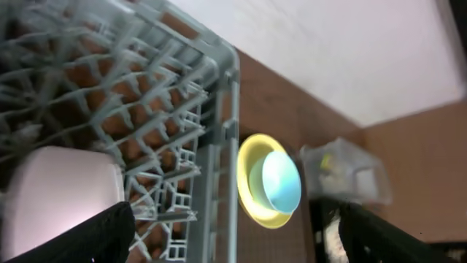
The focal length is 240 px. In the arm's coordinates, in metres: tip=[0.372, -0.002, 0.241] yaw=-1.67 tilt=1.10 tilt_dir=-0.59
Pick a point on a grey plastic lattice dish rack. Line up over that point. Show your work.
Grey plastic lattice dish rack: at (120, 87)
Where the gripper would land: (85, 233)
Offset right in the picture ≈ -0.003 m
Offset up in the picture ≈ 0.190 m
Picture right, in the arm's axes = (cos(yaw), sin(yaw)) = (cos(-1.67), sin(-1.67)) = (-0.099, -0.995)
Picture up, in the arm's axes = (-sin(yaw), cos(yaw)) = (0.995, -0.099)
Move = offset right · picture right + offset up · picture up = -0.003 · (-0.099, -0.995) + 0.190 · (0.995, -0.099) = (0.189, -0.016) m
Target = tip + move = (0.372, -0.002) + (0.189, -0.016) = (0.561, -0.018) m
Length of the move = √(0.189² + (-0.016)²) = 0.190 m
Lined up to begin with (within 0.02 m)? 0.190 ≥ 0.02, so no
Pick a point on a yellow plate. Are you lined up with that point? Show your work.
Yellow plate: at (260, 145)
Where the gripper would land: (85, 233)
Offset right in the picture ≈ 0.283 m
Offset up in the picture ≈ 0.183 m
Picture right, in the arm's axes = (cos(yaw), sin(yaw)) = (cos(-1.67), sin(-1.67)) = (-0.099, -0.995)
Picture up, in the arm's axes = (-sin(yaw), cos(yaw)) = (0.995, -0.099)
Move = offset right · picture right + offset up · picture up = 0.283 · (-0.099, -0.995) + 0.183 · (0.995, -0.099) = (0.154, -0.300) m
Target = tip + move = (0.372, -0.002) + (0.154, -0.300) = (0.526, -0.302) m
Length of the move = √(0.154² + (-0.300)²) = 0.337 m
Lined up (within 0.02 m)? 0.337 ≥ 0.02, so no
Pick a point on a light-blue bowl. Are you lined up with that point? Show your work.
Light-blue bowl: at (274, 176)
Where the gripper would land: (85, 233)
Offset right in the picture ≈ 0.334 m
Offset up in the picture ≈ 0.127 m
Picture right, in the arm's axes = (cos(yaw), sin(yaw)) = (cos(-1.67), sin(-1.67)) = (-0.099, -0.995)
Picture up, in the arm's axes = (-sin(yaw), cos(yaw)) = (0.995, -0.099)
Move = offset right · picture right + offset up · picture up = 0.334 · (-0.099, -0.995) + 0.127 · (0.995, -0.099) = (0.093, -0.345) m
Target = tip + move = (0.372, -0.002) + (0.093, -0.345) = (0.465, -0.347) m
Length of the move = √(0.093² + (-0.345)²) = 0.357 m
Lined up (within 0.02 m)? 0.357 ≥ 0.02, so no
